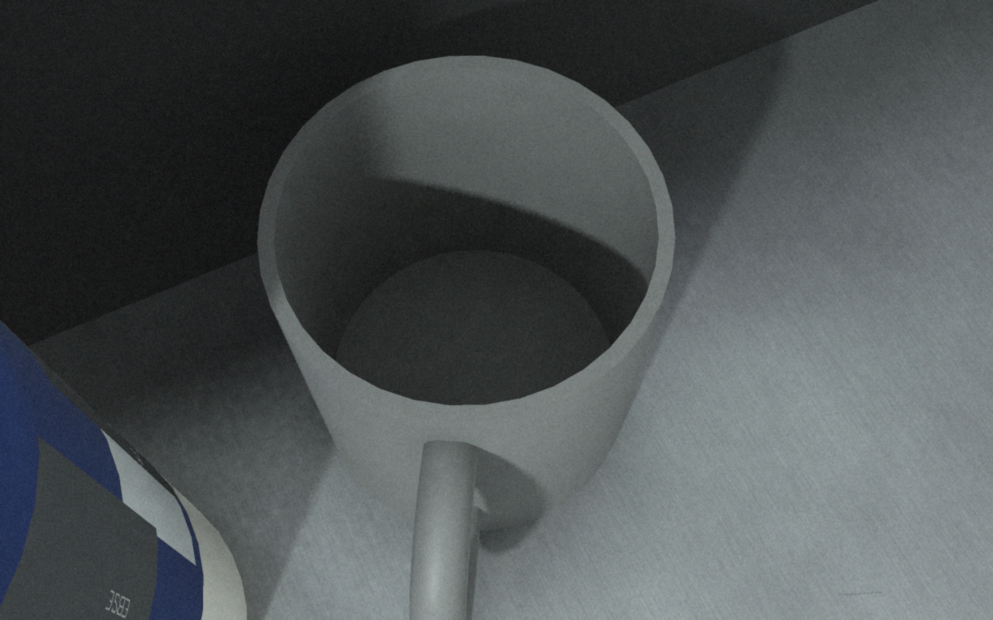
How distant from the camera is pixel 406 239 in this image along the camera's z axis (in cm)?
26.5

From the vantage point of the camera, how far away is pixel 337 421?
21.1 cm

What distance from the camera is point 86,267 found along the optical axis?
25.5 centimetres

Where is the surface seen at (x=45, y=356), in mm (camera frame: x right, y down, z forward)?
(-115, 12, 271)

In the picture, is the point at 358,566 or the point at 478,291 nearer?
the point at 358,566

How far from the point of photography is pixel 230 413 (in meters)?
0.265

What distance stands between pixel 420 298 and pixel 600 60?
0.078m

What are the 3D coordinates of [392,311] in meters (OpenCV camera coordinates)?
(-0.026, 0.000, 0.272)

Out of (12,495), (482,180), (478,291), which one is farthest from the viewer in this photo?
(478,291)

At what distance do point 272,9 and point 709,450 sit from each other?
14.4cm

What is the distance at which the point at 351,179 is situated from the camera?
8.93 inches

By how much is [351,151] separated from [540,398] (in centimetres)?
7.1

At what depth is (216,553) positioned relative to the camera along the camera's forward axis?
0.751 feet

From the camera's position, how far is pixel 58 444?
0.142 m

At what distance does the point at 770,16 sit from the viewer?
0.299 metres

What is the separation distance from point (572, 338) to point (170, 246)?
102mm

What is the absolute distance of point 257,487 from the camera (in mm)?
257

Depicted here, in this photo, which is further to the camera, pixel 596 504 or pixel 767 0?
pixel 767 0

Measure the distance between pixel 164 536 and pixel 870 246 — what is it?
194 millimetres

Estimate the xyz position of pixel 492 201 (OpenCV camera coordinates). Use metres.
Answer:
(-0.001, -0.026, 0.255)

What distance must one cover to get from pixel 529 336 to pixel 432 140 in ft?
0.204

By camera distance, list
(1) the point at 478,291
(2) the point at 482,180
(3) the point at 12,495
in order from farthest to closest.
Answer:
(1) the point at 478,291 → (2) the point at 482,180 → (3) the point at 12,495
